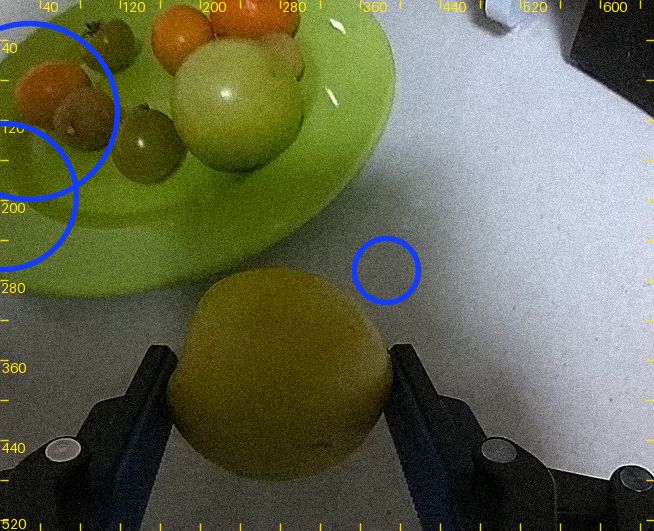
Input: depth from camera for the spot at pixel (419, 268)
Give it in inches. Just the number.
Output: 6.7
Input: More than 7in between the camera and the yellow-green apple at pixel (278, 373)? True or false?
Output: false
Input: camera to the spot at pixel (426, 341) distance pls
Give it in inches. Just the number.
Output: 6.2
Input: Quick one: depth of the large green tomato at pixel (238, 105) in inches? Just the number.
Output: 6.2
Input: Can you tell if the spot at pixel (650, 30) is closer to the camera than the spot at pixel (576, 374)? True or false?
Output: false
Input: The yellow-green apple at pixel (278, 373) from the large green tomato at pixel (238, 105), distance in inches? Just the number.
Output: 4.0
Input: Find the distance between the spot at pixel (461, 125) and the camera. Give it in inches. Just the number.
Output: 8.0
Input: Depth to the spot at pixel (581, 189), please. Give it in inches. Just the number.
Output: 7.2
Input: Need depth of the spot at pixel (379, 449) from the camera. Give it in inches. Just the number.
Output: 5.5
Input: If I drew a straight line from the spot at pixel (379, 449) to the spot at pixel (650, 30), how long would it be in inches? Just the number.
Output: 8.4
